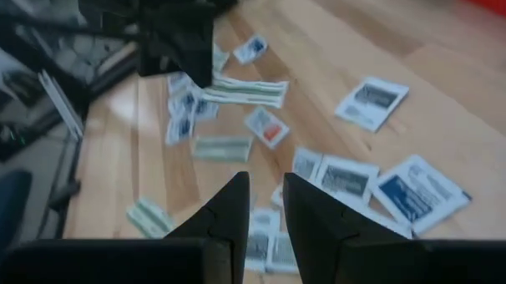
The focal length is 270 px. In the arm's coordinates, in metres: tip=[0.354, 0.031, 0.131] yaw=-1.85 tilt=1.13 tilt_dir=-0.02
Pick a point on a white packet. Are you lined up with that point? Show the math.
White packet: at (421, 197)
Going straight down, the gripper lands at: (345, 269)
Offset right in the image ~ 0.068 m
Offset up in the image ~ 0.043 m
Image right, in the arm's axes = (cos(yaw), sin(yaw)) = (cos(-1.85), sin(-1.85)) = (-0.276, -0.961)
Image up, in the arm's axes = (-sin(yaw), cos(yaw)) = (0.961, -0.276)
Move = offset right * image right + offset up * image up = 0.068 * (-0.276, -0.961) + 0.043 * (0.961, -0.276) = (0.023, -0.077) m
Goal = tip + move = (0.354, 0.031) + (0.023, -0.077) = (0.377, -0.046) m
Distance to move = sqrt(0.023**2 + (-0.077)**2) = 0.080 m
Lined up (within 0.02 m)? 0.080 >= 0.02, so no
